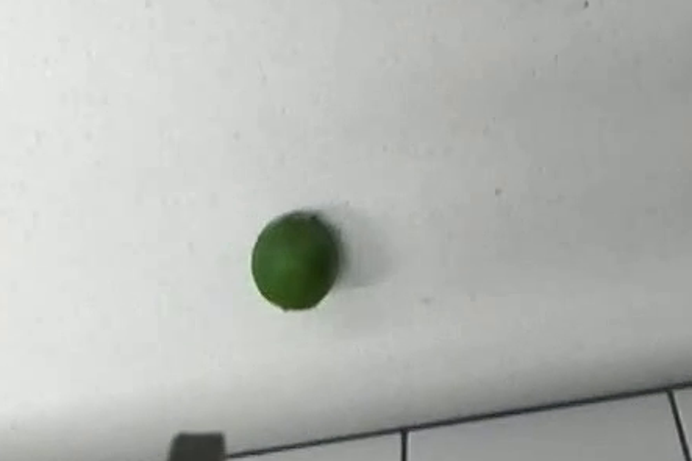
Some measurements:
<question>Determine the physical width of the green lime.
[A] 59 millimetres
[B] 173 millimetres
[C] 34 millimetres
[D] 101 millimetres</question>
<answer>[A] 59 millimetres</answer>
